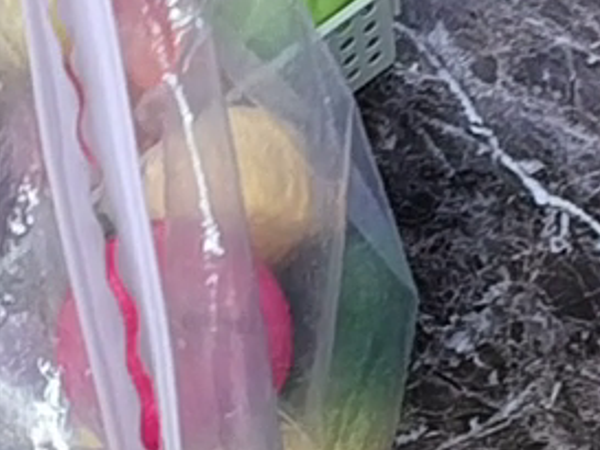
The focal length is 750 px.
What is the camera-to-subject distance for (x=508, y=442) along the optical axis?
33.4 centimetres

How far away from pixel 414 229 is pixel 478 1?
0.139 metres

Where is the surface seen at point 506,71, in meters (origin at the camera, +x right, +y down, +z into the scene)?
(0.113, -0.081, 0.393)

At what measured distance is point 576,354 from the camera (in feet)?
1.120

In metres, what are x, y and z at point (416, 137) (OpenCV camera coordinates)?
(0.061, -0.045, 0.391)

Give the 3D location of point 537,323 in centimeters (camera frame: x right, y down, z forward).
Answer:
(11.5, 4.7, 34.9)

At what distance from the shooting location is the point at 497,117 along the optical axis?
1.267 feet

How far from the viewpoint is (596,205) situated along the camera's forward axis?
1.187 feet

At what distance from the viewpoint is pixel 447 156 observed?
38.4 cm

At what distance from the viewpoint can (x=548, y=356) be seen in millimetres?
343

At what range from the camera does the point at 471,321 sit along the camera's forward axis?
0.355m

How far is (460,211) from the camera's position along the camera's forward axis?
37.3cm

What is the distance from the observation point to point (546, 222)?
0.364 m
